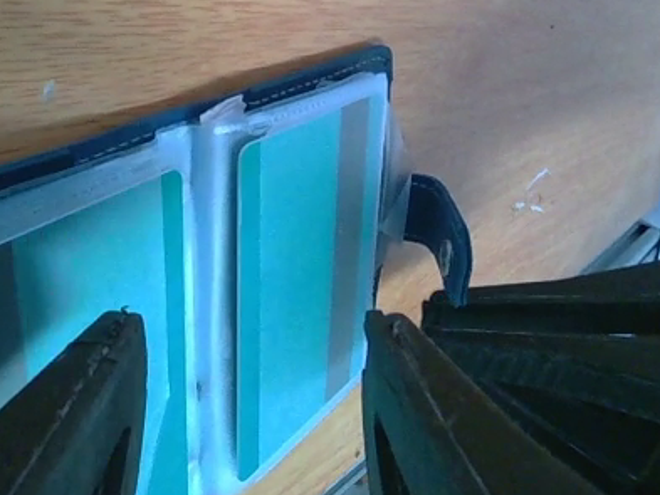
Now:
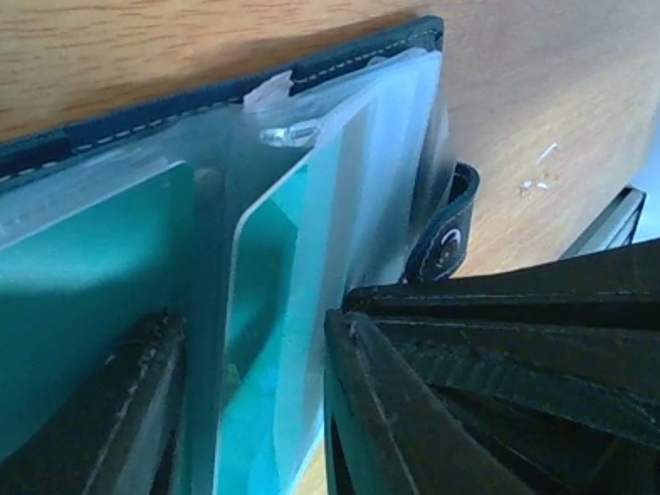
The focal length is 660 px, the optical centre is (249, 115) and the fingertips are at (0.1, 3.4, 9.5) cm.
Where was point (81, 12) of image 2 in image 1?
[129, 37]
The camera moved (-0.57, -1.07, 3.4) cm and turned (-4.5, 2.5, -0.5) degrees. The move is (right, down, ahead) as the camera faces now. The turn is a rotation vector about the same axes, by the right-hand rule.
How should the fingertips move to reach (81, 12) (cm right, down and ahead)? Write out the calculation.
Match in image 1: (129, 37)
Lens distortion: small
Corrected for the turn = (129, 37) rotated by (4.5, -2.5, 0.5) degrees = (98, -18)
Shift in y = -18 - 12 = -30 px
Pixels from centre = -18 - 115 = -133 px
Depth = (focal length * move down - pixels from centre * move ahead) / shift = (660 * (-1.07) - (-133) * 3.4) / (-30) = (-706.2 - (-452.2)) / (-30) = -254 / (-30) = 8.5 cm
Right of the camera = (x - centre x) * depth / focal length = (81 - 249) * 8.5 / 660 = -2.2 cm
Down from the camera = (y - centre y) * depth / focal length = (12 - 115) * 8.5 / 660 = -1.3 cm
Offset = (right, down, depth) - fingertips = (-2.2, -1.3, 8.5) - (0.1, 3.4, 9.5) = (-2.3, -4.7, -1.0) cm
Would the fingertips close on that exact spot? no
